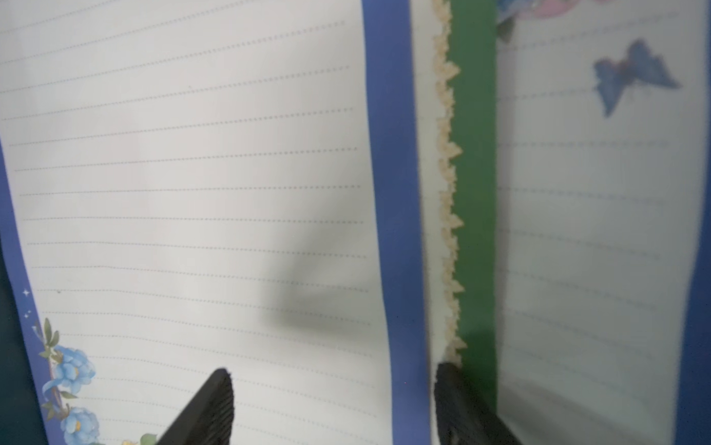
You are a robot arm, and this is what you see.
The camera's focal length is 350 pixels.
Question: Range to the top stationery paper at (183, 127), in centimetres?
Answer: 9.9

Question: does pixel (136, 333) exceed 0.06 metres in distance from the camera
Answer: Yes.

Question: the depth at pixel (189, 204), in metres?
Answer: 0.107

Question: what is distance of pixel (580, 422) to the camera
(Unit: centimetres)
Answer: 8.5

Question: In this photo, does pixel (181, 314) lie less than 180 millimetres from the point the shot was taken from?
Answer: Yes.

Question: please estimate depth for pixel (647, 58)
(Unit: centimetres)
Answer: 6.2

